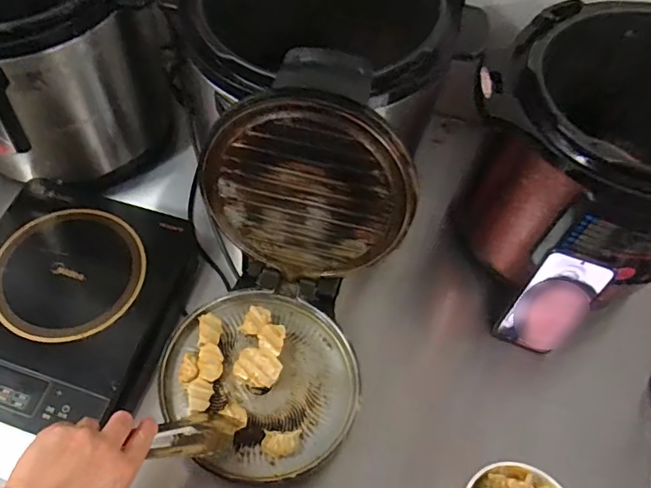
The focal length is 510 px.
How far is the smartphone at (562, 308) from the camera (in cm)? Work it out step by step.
Edge pixels: (584, 260), (521, 346)
True size across the view: about 13.6 cm
Size in pixels = sqrt((584 - 521)^2 + (346 - 260)^2) = 107 px
Depth = focal length * true size / size in pixels = 510 * 13.6 / 107 = 64.8 cm
